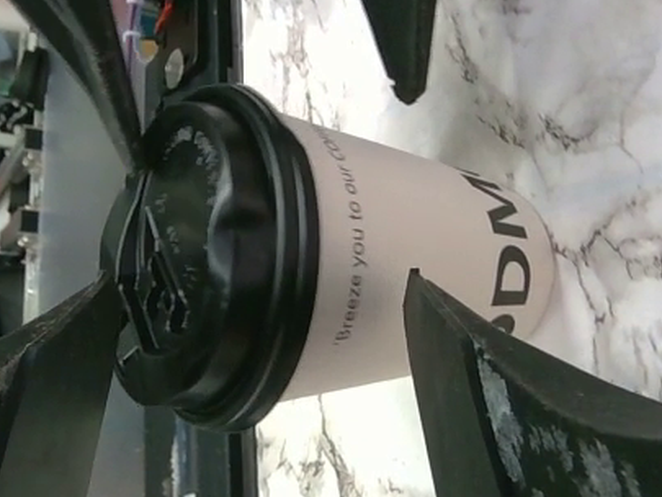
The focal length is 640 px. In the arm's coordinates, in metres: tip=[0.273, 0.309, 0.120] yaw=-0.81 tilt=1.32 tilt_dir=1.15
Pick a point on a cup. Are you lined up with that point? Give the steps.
Cup: at (267, 237)
Spot straight below the gripper: (261, 297)
Error right in the picture ~ 0.013 m
Error up in the picture ~ 0.011 m
Picture right, in the arm's axes = (cos(yaw), sin(yaw)) = (cos(-0.81), sin(-0.81)) = (0.689, -0.724)
Picture up, in the arm's axes = (-sin(yaw), cos(yaw)) = (0.724, 0.689)
Move = error right * picture right + error up * picture up = 0.013 * (0.689, -0.724) + 0.011 * (0.724, 0.689) = (0.017, -0.002) m
Goal = tip + move = (0.273, 0.309) + (0.017, -0.002) = (0.290, 0.307) m
Length of the move = sqrt(0.017**2 + (-0.002)**2) = 0.017 m
Lined up (within 0.02 m)? 0.017 < 0.02, so yes
